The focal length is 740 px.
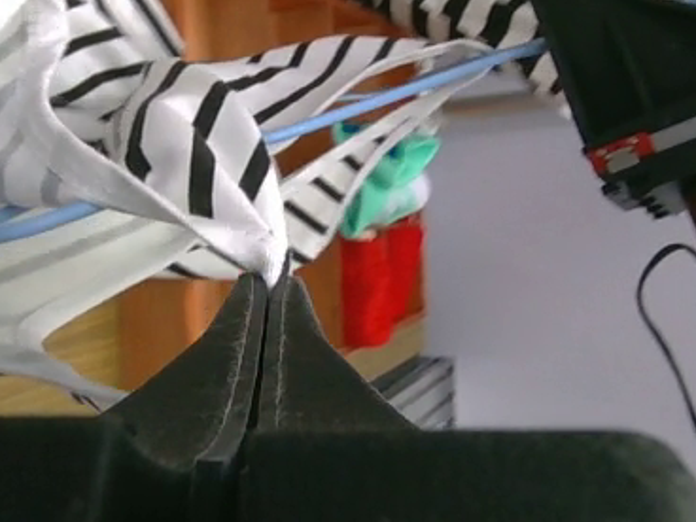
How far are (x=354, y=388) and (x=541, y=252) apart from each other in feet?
2.41

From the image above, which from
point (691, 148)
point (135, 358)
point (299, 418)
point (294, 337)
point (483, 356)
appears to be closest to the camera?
point (299, 418)

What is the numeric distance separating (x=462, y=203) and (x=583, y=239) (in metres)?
0.13

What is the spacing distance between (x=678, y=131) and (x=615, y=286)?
56.3 cm

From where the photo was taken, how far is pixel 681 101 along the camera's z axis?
23.6 cm

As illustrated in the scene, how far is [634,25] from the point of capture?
26.3 centimetres

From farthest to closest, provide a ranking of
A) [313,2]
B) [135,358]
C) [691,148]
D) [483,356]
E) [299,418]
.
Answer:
[483,356] → [313,2] → [135,358] → [691,148] → [299,418]

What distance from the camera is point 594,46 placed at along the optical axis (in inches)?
10.56

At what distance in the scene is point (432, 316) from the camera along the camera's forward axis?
0.87 m

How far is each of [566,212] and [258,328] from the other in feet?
2.33

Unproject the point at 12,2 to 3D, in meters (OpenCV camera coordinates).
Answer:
(-0.102, -0.078, 0.214)

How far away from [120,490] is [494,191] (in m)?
0.79

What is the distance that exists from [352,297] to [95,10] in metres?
0.28

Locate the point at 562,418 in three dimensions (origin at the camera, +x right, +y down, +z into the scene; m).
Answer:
(0.228, 0.167, 0.817)

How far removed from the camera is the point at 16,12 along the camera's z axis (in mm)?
213

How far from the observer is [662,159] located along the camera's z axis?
9.32 inches

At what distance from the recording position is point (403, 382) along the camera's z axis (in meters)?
0.80

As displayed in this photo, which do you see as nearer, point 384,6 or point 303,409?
point 303,409

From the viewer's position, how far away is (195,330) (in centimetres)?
38.7

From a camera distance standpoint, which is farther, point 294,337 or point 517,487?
point 294,337

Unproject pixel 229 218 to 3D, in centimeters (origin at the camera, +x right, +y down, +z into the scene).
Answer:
(-2.7, -1.0, 16.7)

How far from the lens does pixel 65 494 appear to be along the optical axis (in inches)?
1.31

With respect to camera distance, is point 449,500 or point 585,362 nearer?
point 449,500
